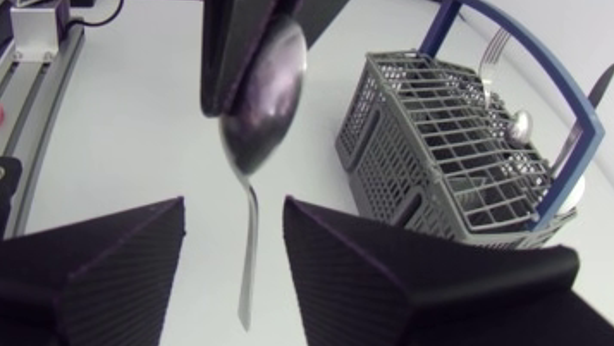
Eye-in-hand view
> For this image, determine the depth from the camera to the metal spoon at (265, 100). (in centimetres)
8.2 centimetres
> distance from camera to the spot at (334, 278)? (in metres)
0.068 metres
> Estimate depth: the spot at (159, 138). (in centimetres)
38.6 centimetres
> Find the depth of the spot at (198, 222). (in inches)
13.1 inches
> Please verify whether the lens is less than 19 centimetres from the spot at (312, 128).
No
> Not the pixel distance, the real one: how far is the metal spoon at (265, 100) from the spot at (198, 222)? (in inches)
10.7 inches
